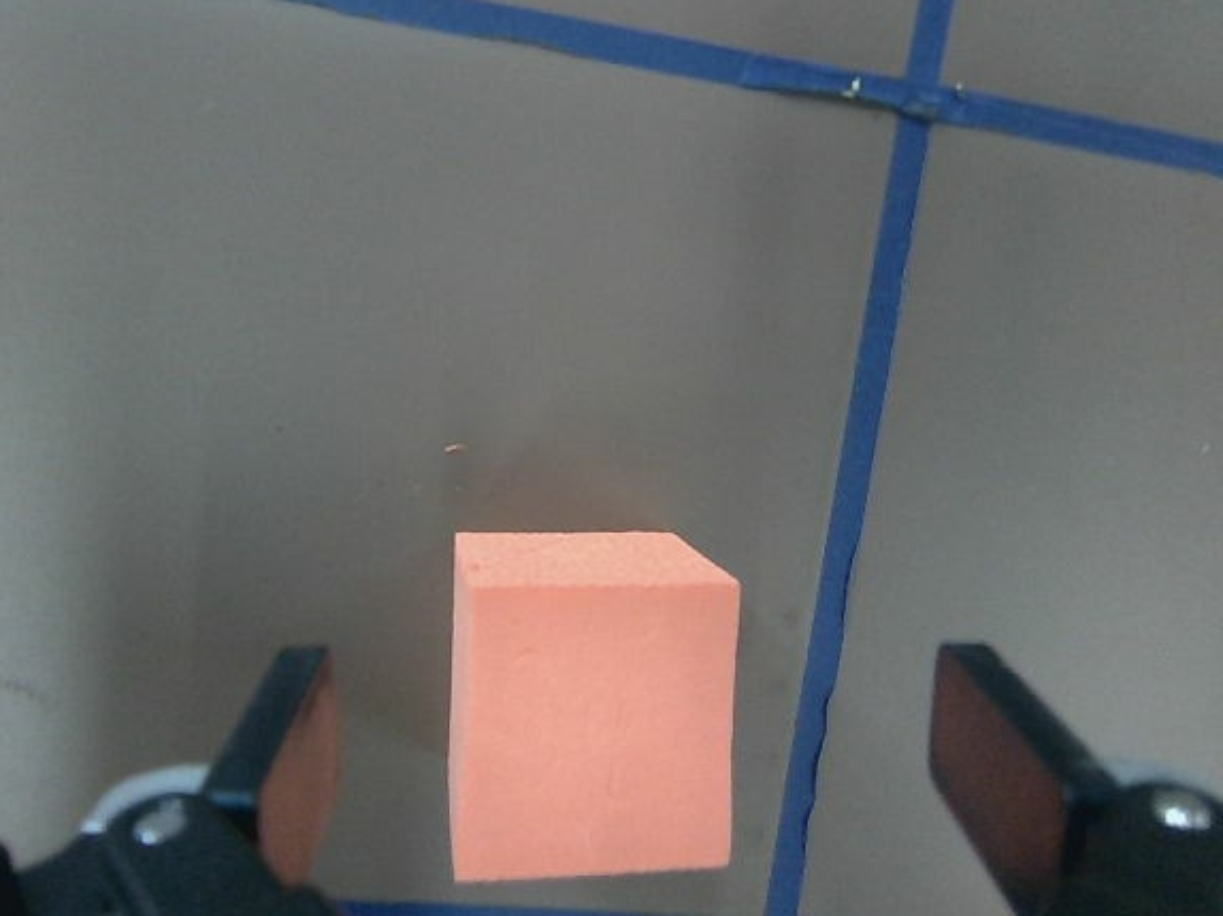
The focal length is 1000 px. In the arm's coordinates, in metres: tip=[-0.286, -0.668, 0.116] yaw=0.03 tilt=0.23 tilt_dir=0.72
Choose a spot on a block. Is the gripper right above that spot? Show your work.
Block: pixel (591, 640)
Where the gripper would land: (582, 613)
Gap right in the picture ≈ 0.002 m
Gap up in the picture ≈ -0.006 m
Picture right, in the arm's axes = (cos(yaw), sin(yaw)) = (cos(0.03), sin(0.03)) = (1.000, 0.030)
Picture up, in the arm's axes = (-sin(yaw), cos(yaw)) = (-0.030, 1.000)
Move = gap right × picture right + gap up × picture up = 0.002 × (1.000, 0.030) + (-0.006) × (-0.030, 1.000) = (0.002, -0.006) m
New position = tip + move = (-0.286, -0.668) + (0.002, -0.006) = (-0.284, -0.674) m
Length of the move = √(0.002² + (-0.006)²) = 0.006 m
Lined up (within 0.02 m)? 0.006 < 0.02, so yes
